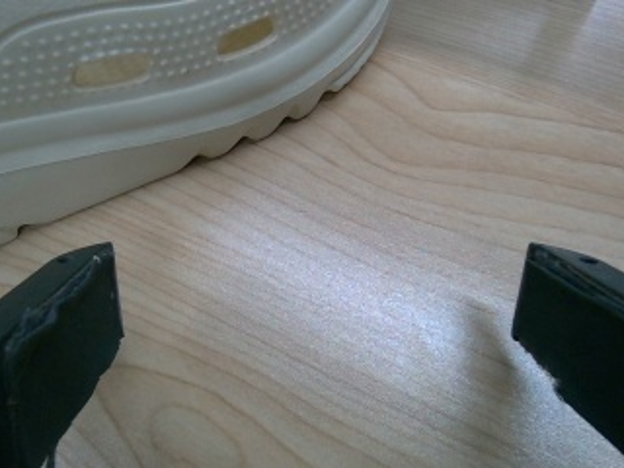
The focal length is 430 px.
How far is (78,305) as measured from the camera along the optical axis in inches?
2.71

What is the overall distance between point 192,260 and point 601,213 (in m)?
0.115

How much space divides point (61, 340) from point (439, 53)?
0.480 ft

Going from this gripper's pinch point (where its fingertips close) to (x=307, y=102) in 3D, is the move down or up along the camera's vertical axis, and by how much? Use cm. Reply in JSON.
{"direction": "up", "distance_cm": 4.8}

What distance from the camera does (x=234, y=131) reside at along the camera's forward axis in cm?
12.7

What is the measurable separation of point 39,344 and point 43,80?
6.8cm

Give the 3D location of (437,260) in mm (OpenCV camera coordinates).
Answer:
(34, 7, 119)

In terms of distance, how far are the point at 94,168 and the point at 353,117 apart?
0.269 feet

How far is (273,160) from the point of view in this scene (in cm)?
13.5

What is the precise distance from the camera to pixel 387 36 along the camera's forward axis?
0.158 meters

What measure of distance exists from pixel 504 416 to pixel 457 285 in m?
0.032

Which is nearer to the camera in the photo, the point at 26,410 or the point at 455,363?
the point at 26,410

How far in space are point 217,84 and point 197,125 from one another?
0.51 inches

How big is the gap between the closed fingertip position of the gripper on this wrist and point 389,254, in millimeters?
22

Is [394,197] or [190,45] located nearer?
[190,45]

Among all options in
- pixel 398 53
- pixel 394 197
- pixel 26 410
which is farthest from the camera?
pixel 398 53

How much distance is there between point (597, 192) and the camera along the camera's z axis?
0.127 meters

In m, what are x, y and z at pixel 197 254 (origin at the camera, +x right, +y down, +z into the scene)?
(-0.033, 0.006, 0.121)

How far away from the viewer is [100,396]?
0.341 ft

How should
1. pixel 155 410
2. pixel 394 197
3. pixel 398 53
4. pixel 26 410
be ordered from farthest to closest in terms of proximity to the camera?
pixel 398 53 > pixel 394 197 > pixel 155 410 > pixel 26 410

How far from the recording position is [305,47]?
123 millimetres

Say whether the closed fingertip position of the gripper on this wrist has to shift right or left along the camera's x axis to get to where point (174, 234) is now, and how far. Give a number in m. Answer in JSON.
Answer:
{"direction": "left", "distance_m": 0.041}

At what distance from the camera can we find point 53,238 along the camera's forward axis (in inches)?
4.91

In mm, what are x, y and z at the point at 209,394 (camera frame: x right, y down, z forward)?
(-26, 40, 104)

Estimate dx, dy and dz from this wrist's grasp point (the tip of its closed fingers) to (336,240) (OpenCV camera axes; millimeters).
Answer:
(7, -4, 9)

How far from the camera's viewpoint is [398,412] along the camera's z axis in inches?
4.01
